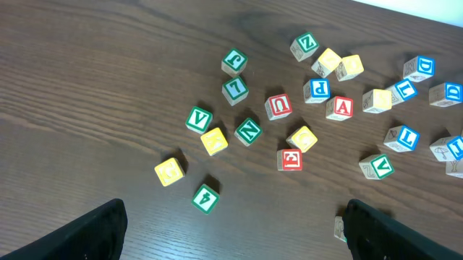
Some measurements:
Does the pale yellow-faced cube at (213, 138) measure wider than 2 cm across?
Answer: yes
In this image, is the yellow cube at (301, 140) narrower than 6.8 cm?
Answer: yes
